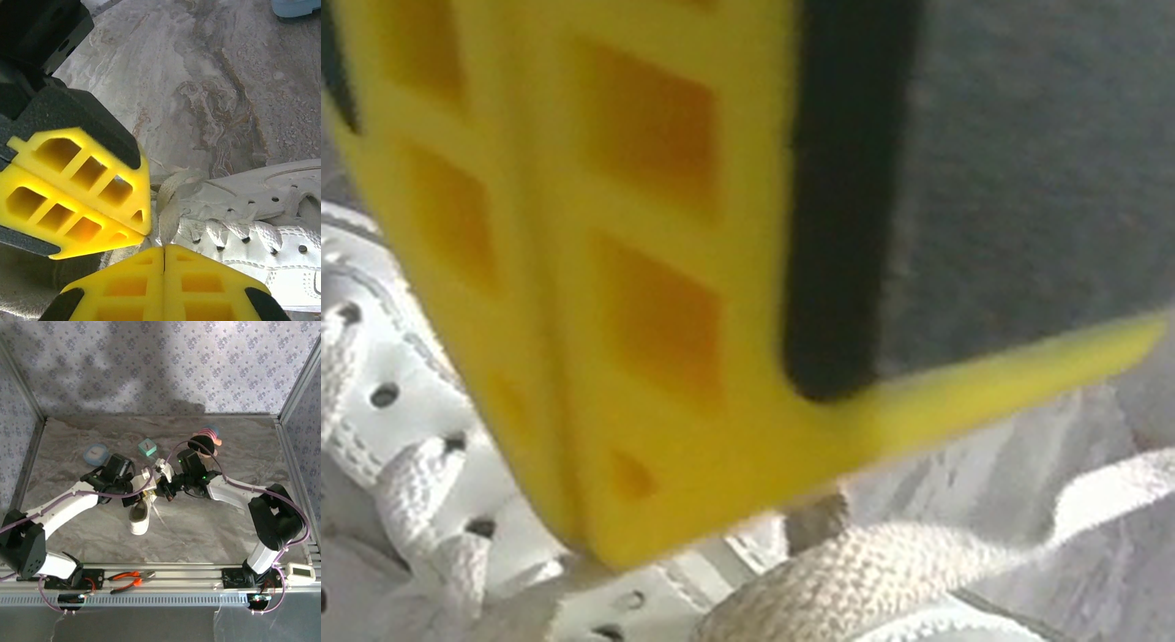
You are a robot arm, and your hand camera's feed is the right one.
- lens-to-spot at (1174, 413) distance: 20 cm.
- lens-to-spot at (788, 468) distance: 6 cm.
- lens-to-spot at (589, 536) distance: 8 cm.
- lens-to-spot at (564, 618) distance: 12 cm.
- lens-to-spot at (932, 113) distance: 4 cm.
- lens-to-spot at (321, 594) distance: 14 cm.
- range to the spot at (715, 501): 6 cm.
